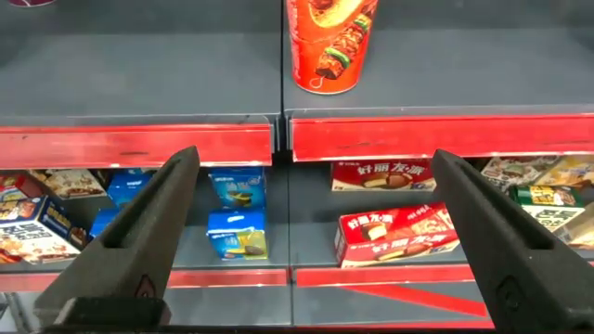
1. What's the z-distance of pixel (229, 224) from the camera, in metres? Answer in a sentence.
Pixel (229, 224) sits 0.519 m from the camera.
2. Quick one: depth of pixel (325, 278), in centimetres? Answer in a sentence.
The depth of pixel (325, 278) is 59.8 cm.
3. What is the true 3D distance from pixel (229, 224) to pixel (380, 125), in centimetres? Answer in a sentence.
The vector from pixel (229, 224) to pixel (380, 125) has a length of 32.9 cm.
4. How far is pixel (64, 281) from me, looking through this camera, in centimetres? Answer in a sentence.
In this image, the depth of pixel (64, 281) is roughly 6.7 cm.
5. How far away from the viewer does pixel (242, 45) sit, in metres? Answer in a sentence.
Pixel (242, 45) is at a depth of 0.343 m.
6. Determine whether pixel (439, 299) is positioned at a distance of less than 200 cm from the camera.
Yep.
